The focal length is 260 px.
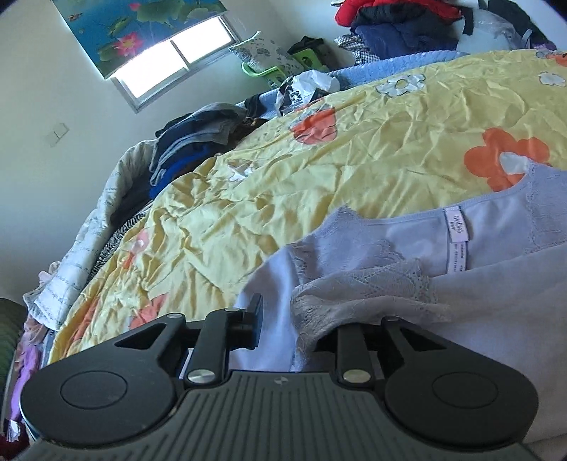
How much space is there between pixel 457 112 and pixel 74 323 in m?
0.78

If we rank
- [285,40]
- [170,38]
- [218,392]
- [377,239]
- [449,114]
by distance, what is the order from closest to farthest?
[218,392] < [377,239] < [449,114] < [170,38] < [285,40]

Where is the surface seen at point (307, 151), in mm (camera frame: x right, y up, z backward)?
(36, 115, -340)

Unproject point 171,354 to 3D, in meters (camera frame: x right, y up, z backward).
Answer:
(-0.033, -0.035, -0.070)

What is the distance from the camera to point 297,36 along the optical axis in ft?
6.77

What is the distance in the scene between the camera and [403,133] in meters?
0.27

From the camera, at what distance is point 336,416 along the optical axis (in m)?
0.04

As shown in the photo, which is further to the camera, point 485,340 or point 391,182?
point 391,182

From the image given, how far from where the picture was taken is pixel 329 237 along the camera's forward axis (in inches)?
8.38

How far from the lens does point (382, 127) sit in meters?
0.29

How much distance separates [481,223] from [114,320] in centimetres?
44.1

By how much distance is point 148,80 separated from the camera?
158.2 centimetres

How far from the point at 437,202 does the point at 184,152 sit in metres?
0.55

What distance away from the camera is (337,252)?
0.20 meters

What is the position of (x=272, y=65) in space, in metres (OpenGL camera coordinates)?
(-0.053, 1.279, -1.666)

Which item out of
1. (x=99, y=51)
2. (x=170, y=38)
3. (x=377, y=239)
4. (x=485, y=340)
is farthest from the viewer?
(x=170, y=38)

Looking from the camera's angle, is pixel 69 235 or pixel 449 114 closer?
pixel 449 114

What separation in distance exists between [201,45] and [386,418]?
2.45 m

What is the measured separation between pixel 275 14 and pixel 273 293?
285.9 centimetres

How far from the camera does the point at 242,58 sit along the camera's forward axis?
65.30 inches

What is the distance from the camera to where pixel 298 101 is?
617 millimetres

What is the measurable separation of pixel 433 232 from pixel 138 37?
228.9cm
